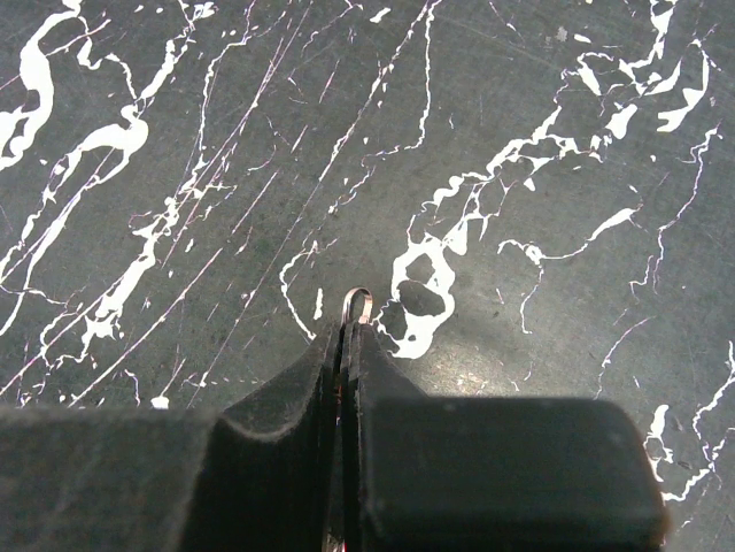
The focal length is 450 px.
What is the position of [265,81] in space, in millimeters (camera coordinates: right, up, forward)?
(-39, 76, 172)

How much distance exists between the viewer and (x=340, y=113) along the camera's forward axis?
16.9 cm

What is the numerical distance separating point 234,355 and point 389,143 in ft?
0.310

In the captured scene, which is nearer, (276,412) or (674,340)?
(276,412)

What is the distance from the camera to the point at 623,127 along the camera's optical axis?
0.164m

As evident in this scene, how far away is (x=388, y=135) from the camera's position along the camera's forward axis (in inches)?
6.57

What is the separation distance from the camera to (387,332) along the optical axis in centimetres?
15.6

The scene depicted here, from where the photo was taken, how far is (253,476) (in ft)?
0.157

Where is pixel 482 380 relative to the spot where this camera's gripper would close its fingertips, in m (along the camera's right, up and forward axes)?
(0.047, -0.017, 0.004)

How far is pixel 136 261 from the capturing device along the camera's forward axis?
0.163 m

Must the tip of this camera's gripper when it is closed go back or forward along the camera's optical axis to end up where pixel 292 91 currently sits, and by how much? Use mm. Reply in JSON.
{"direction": "forward", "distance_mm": 21}

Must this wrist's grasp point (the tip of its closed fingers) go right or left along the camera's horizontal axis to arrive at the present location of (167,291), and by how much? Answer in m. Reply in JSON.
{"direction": "left", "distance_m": 0.064}

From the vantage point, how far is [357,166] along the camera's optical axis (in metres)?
0.165

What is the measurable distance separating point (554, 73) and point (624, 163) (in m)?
0.043

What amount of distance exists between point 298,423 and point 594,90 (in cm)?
16.6

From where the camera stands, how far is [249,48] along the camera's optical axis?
17.4cm

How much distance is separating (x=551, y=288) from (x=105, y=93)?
18.2 centimetres

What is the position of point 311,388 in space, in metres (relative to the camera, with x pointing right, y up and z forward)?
(-0.011, -0.021, 0.089)

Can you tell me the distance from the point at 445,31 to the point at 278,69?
0.066 meters

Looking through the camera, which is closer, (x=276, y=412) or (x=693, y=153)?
(x=276, y=412)

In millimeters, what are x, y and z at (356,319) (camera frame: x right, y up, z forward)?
(-4, -13, 157)

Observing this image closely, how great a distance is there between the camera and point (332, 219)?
163 millimetres

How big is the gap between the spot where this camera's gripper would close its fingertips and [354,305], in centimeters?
1.3

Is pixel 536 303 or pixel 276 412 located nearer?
pixel 276 412

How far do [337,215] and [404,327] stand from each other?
0.047m
